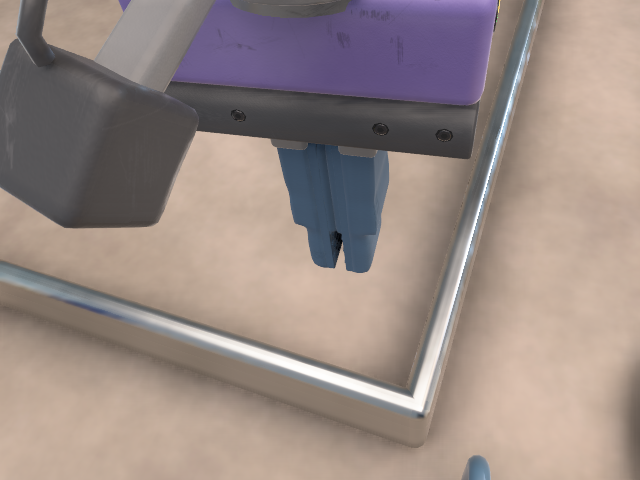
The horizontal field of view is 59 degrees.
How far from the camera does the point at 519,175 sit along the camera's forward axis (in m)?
0.497

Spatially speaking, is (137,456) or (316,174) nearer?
(316,174)

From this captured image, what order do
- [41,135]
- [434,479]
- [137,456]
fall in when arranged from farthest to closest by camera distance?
1. [137,456]
2. [434,479]
3. [41,135]

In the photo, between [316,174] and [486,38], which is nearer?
[486,38]

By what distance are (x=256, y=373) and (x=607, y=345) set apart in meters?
0.246

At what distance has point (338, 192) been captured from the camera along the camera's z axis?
20.3 centimetres

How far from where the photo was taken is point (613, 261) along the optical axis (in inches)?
17.21

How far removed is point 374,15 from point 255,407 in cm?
32.2

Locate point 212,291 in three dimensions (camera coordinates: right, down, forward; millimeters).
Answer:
(-87, 42, 459)

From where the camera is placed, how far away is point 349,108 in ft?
0.512

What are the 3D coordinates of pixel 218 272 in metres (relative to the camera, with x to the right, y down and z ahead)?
(-0.084, 0.027, 0.469)

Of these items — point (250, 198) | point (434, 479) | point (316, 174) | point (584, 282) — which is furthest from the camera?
point (250, 198)

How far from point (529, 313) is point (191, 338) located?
245 millimetres

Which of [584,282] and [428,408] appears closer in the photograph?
[428,408]

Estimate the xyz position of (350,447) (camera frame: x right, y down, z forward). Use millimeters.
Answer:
(20, 138, 375)

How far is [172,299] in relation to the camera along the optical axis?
458 millimetres

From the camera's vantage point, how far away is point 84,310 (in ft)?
1.301

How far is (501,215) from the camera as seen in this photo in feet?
1.554

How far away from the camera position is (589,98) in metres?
0.545

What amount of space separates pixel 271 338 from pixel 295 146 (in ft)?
0.872

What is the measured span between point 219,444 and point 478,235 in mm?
231

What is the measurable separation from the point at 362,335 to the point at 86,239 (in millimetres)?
265

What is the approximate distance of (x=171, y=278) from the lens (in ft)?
1.544
